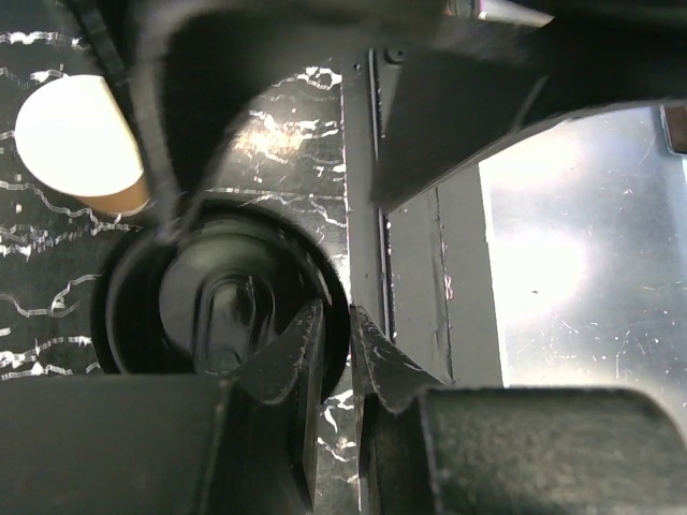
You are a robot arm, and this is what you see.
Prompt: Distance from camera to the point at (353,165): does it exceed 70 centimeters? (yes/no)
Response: No.

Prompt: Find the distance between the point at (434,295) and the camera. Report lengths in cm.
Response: Approximately 43.9 centimeters.

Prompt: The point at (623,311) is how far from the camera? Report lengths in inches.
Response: Approximately 19.9 inches.

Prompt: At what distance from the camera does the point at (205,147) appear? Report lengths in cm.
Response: Approximately 8.2 centimeters.

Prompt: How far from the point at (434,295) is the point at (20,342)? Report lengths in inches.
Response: Approximately 14.6 inches.

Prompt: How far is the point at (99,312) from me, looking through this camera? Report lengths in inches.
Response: Approximately 5.5 inches.

